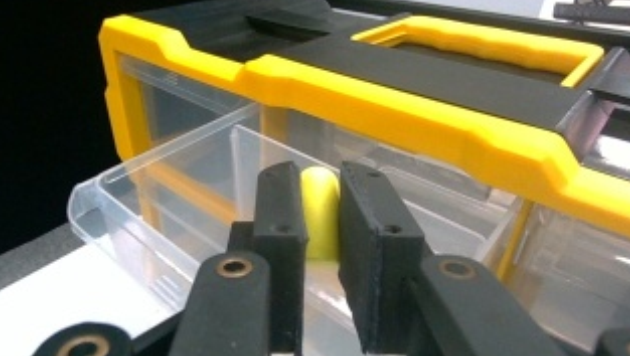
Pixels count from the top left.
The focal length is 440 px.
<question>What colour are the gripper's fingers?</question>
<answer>Black</answer>
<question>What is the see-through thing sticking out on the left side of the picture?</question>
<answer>It is a clear plastic drawer pulled out of a storage box.</answer>
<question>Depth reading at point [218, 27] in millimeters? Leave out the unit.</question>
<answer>255</answer>
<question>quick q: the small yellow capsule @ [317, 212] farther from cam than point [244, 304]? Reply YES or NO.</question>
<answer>YES</answer>
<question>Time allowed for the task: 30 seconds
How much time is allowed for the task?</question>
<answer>30 seconds</answer>
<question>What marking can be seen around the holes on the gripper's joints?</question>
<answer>The holes are ringed with brass-coloured circles.</answer>
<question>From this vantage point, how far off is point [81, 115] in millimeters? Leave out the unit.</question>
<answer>1255</answer>
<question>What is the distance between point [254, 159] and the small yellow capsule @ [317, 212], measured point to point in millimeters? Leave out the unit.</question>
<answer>96</answer>
